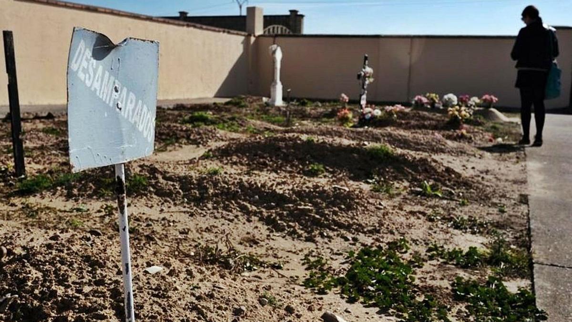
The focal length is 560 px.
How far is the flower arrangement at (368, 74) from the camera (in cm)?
1225.8
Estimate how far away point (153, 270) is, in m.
3.121
